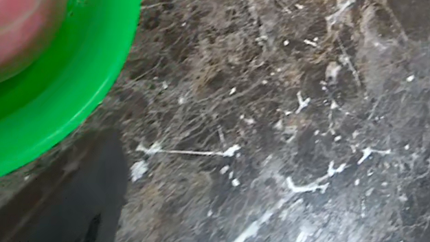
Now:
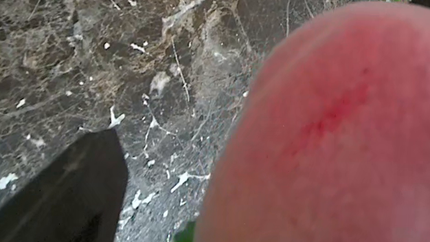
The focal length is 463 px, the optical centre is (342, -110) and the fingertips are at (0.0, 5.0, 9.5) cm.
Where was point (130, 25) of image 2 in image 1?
[301, 24]
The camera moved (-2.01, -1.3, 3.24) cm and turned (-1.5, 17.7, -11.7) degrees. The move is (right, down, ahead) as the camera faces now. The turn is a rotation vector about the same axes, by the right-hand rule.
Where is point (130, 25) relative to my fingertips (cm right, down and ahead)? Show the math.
Match in image 1: (301, 24)
Lens distortion: small
With the camera's turn undone = (301, 24) rotated by (1.5, -17.7, 11.7) degrees = (121, -5)
Parallax in y = -5 - 25 = -30 px
Pixels from centre = -5 - (-110) = 105 px
Depth = (focal length * move down - pixels from centre * move ahead) / parallax = (463 * (-1.3) - 105 * 3.24) / (-30) = (-601.9 - 340.2) / (-30) = -942.1 / (-30) = 31.4 cm
Right of the camera: about -14.4 cm
Down from the camera: about 8.6 cm
From the fingertips = (right, down, depth) - fingertips = (-14.4, 8.6, 31.4) - (0.0, 5.0, 9.5) = (-14.4, 3.6, 21.9) cm
Between the fingers? no
